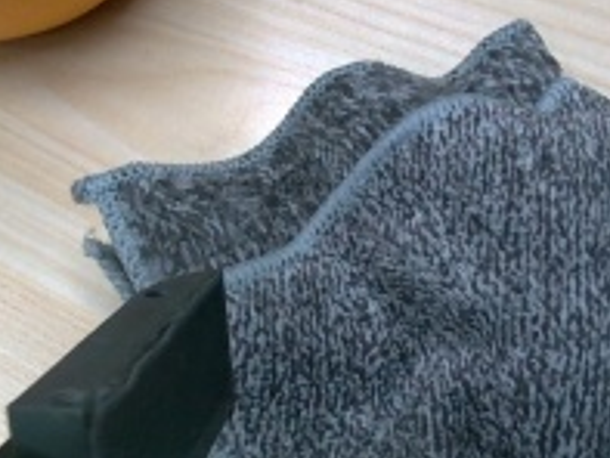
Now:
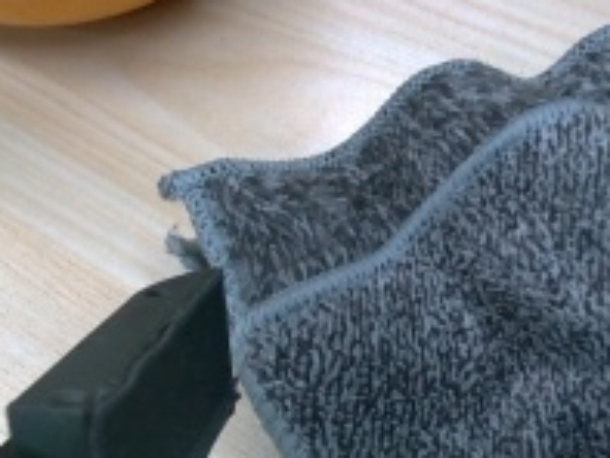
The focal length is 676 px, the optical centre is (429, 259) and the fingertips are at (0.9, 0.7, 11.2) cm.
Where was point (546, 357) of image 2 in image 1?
[443, 337]
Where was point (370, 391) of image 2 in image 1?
[274, 376]
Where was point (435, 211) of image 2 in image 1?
[339, 205]
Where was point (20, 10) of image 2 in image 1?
out of view
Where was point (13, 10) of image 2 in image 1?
out of view
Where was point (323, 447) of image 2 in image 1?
[230, 431]
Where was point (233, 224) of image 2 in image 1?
[144, 224]
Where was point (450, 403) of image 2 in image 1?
[356, 386]
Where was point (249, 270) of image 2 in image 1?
[160, 267]
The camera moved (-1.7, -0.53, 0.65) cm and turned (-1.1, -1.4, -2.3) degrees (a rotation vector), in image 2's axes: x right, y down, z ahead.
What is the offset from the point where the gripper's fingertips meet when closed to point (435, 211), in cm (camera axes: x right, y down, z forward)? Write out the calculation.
Match in image 1: (339, 205)
Lens distortion: small
Without the rotation = (339, 205) rotated by (1.1, 1.4, 2.3) degrees = (358, 189)
Disparity in x = 358 − 435 = -77 px
Pixels from centre = 358 − 429 = -71 px
Depth = (focal length × move right − pixels from centre × move ahead) / disparity = (676 × (-1.7) − (-71) × 0.65) / (-77) = (-1149.2 − (-46.15)) / (-77) = -1103.05 / (-77) = 14.3 cm
Right of the camera = (x − centre x) × depth / focal length = (435 − 429) × 14.3 / 676 = 0.1 cm
Down from the camera = (y − centre y) × depth / focal length = (211 − 259) × 14.3 / 676 = -1.0 cm
From the fingertips = (right, down, depth) − fingertips = (0.1, -1.0, 14.3) − (0.9, 0.7, 11.2) = (-0.8, -1.7, 3.1) cm
If I closed now, would that point be between the fingertips? no
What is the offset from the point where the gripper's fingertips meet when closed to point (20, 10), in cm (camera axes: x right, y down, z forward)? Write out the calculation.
Match in image 1: out of view, so can't triangulate
Depth ≈ 16.9 cm
Right of the camera = (x − centre x) × depth / focal length = (20 − 429) × 16.9 / 676 = -10.2 cm
Down from the camera = (y − centre y) × depth / focal length = (10 − 259) × 16.9 / 676 = -6.2 cm
From the fingertips = (right, down, depth) − fingertips = (-10.2, -6.2, 16.9) − (0.9, 0.7, 11.2) = (-11.1, -6.9, 5.7) cm
If I closed now, would that point be between the fingertips? no
